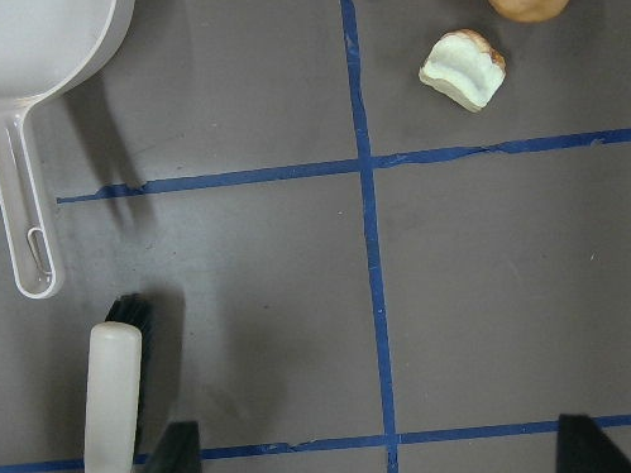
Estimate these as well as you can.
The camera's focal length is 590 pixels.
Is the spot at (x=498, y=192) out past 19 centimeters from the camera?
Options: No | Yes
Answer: Yes
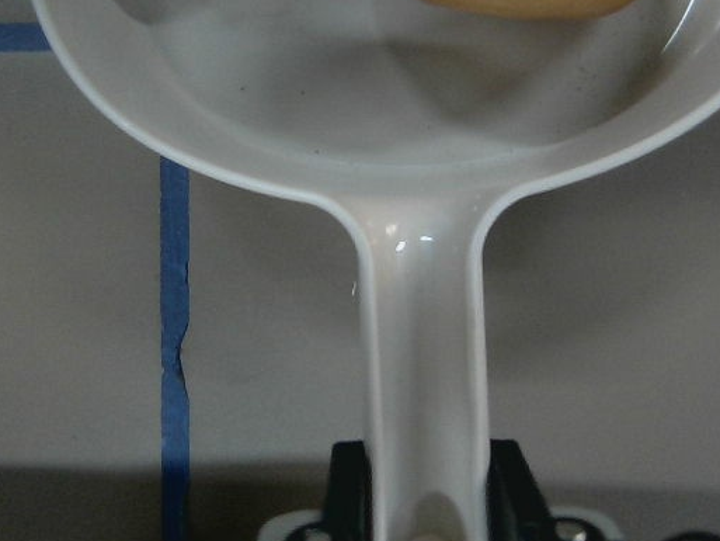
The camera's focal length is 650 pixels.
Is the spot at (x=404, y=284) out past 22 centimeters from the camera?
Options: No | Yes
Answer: No
